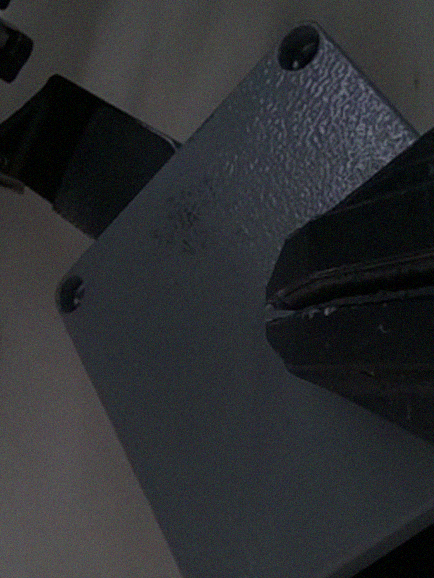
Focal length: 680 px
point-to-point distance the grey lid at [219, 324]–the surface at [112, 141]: 8.1 cm
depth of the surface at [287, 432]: 10.3 cm
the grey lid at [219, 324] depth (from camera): 11.7 cm
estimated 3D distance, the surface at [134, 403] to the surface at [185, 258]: 2.8 cm
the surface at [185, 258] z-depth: 12.5 cm
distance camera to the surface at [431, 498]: 8.8 cm
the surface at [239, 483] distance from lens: 10.6 cm
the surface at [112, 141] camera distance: 18.0 cm
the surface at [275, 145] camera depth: 11.9 cm
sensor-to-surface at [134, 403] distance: 12.4 cm
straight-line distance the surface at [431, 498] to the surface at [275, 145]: 6.4 cm
